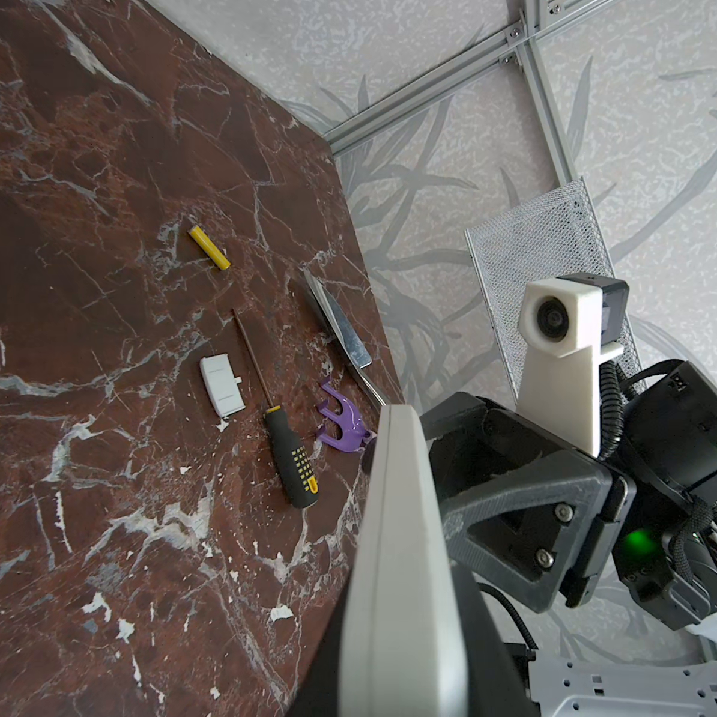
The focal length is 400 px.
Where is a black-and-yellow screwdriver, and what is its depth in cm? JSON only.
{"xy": [290, 457], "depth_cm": 38.3}
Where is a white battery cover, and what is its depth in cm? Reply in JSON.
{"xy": [220, 384], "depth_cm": 34.9}
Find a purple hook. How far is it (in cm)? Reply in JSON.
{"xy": [343, 420], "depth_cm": 50.9}
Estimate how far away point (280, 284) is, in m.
0.476
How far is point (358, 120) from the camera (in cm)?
73.4
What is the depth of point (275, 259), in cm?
48.1
